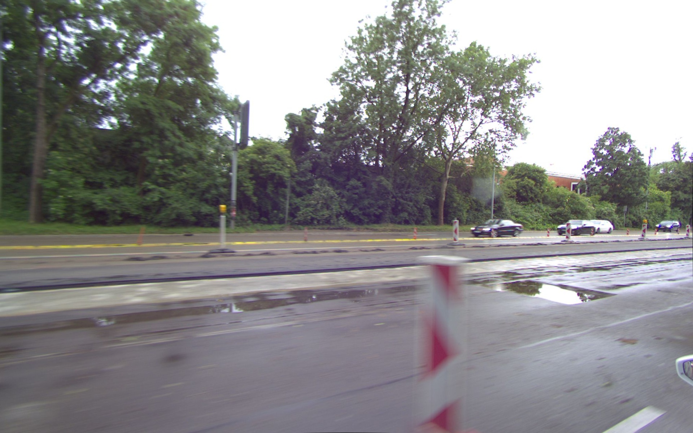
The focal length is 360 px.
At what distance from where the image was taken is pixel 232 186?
2241cm

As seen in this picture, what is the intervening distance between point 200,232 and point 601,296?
62.9 ft

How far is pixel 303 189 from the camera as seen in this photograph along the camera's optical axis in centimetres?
2735

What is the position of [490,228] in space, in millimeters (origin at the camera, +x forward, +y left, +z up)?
(24747, -9860, -645)

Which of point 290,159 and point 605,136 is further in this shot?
point 605,136

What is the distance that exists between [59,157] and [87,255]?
12269 mm

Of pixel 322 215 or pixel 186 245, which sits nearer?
pixel 186 245

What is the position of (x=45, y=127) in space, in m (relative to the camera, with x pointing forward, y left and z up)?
(18.94, 16.18, 4.68)

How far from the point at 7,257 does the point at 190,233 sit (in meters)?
10.5

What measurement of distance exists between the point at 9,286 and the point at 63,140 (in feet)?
56.6

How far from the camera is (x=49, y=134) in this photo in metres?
19.2

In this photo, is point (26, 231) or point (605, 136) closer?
point (26, 231)

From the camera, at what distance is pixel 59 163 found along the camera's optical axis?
18.8m

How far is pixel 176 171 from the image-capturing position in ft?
73.4

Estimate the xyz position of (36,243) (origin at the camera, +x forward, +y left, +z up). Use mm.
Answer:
(12385, 10900, -822)

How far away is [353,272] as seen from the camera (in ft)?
30.5

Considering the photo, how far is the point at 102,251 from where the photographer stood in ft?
36.3

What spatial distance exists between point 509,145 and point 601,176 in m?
31.7

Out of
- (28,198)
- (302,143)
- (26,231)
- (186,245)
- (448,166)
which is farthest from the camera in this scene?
(448,166)

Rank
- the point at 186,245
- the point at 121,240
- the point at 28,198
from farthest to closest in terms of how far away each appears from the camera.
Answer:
the point at 28,198 > the point at 121,240 > the point at 186,245

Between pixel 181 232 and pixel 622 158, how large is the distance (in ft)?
194

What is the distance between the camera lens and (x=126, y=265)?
28.0 feet

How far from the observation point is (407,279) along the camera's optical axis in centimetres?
861
